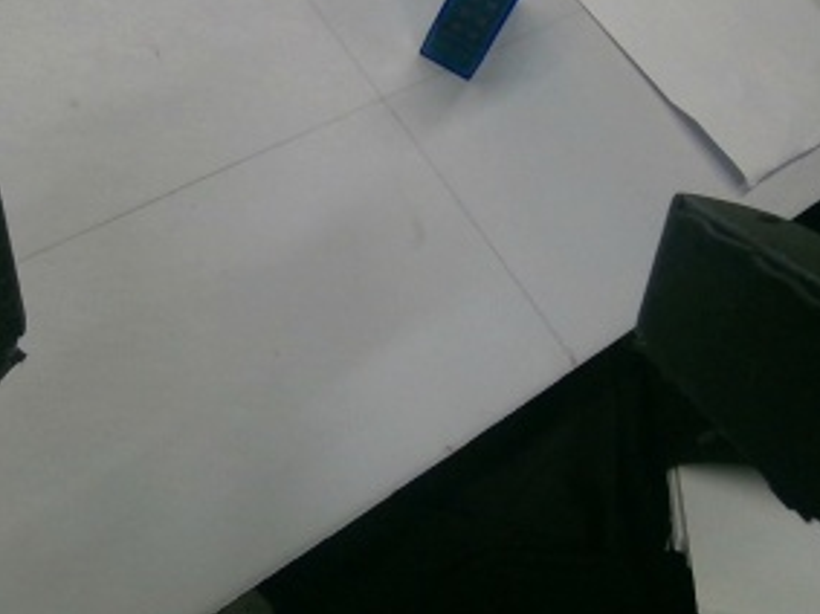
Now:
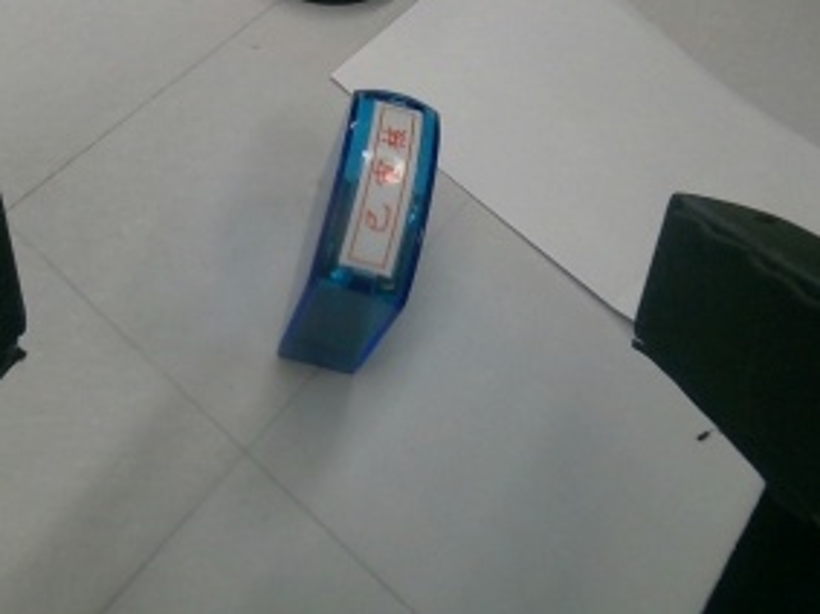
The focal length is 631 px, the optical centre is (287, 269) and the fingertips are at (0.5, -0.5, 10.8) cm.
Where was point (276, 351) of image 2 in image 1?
[419, 50]
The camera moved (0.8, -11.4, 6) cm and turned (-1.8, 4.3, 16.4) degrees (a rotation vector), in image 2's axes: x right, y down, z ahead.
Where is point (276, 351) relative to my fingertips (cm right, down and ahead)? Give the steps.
Match in image 1: (419, 50)
Lens distortion: small
Corrected for the turn = (419, 50) rotated by (1.8, -4.3, -16.4) degrees = (302, 8)
Parallax in y = 8 − 351 = -343 px
Pixels from centre = 8 − 269 = -261 px
Depth = (focal length × move down − pixels from centre × move ahead) ÷ parallax = (631 × (-11.4) − (-261) × 6) ÷ (-343) = (-7193.4 − (-1566)) ÷ (-343) = -5627.4 ÷ (-343) = 16.4 cm
Right of the camera = (x − centre x) × depth ÷ focal length = (276 − 287) × 16.4 ÷ 631 = -0.3 cm
Down from the camera = (y − centre y) × depth ÷ focal length = (351 − 269) × 16.4 ÷ 631 = 2.1 cm
From the fingertips = (right, down, depth) − fingertips = (-0.3, 2.1, 16.4) − (0.5, -0.5, 10.8) = (-0.8, 2.6, 5.6) cm
Between the fingers? no
